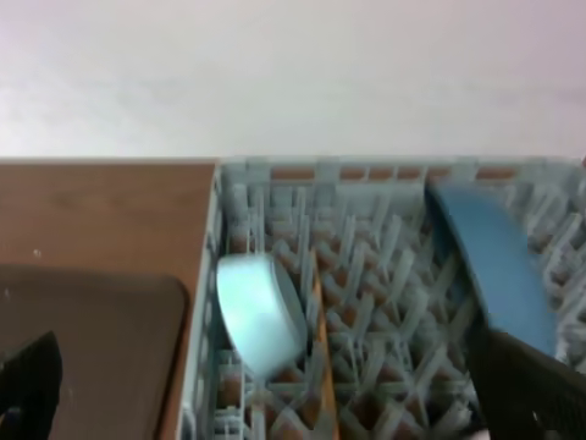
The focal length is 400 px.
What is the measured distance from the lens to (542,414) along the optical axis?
0.248 ft

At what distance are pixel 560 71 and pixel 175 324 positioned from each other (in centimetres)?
65.8

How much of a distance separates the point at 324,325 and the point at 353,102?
0.374 meters

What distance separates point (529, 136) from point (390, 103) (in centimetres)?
25.4

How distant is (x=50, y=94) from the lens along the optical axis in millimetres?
592

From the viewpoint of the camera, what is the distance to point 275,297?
1.126 feet

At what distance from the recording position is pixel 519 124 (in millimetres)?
670

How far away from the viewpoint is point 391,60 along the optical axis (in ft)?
1.924

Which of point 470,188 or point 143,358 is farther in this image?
point 143,358

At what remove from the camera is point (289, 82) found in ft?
1.972

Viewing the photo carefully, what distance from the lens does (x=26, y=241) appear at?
535 millimetres

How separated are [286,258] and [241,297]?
187 mm

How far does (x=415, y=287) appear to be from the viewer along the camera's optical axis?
48.6 centimetres

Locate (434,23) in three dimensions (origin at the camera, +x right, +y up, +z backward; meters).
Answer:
(0.194, 0.271, -0.556)

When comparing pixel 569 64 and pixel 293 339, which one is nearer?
pixel 293 339

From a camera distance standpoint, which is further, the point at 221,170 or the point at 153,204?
the point at 153,204

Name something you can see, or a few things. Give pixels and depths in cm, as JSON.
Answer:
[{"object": "chopstick", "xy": [327, 380], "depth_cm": 7.2}, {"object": "cup", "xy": [263, 311], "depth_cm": 33.6}]

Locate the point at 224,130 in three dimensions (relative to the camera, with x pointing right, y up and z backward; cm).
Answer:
(-11.5, 14.9, -65.1)
